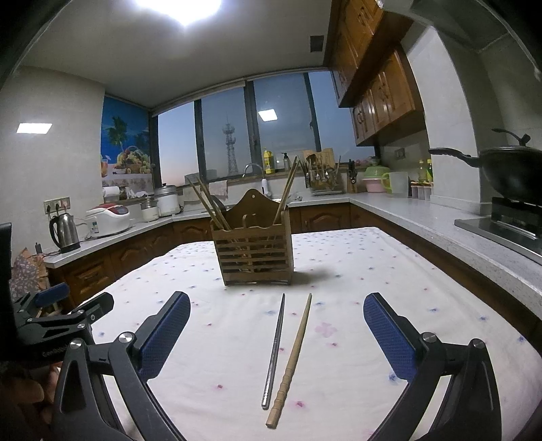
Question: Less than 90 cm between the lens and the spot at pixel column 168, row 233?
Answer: No

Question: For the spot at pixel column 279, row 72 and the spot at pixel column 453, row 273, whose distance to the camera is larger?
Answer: spot at pixel column 279, row 72

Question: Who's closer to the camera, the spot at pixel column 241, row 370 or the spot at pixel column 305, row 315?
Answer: spot at pixel column 241, row 370

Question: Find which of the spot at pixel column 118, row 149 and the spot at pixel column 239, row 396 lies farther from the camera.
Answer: spot at pixel column 118, row 149

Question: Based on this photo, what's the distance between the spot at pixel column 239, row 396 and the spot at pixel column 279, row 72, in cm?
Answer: 255.3

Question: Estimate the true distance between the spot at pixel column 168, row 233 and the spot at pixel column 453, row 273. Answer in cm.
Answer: 176.5

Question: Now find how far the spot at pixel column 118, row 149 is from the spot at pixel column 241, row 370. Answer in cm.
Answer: 238.1

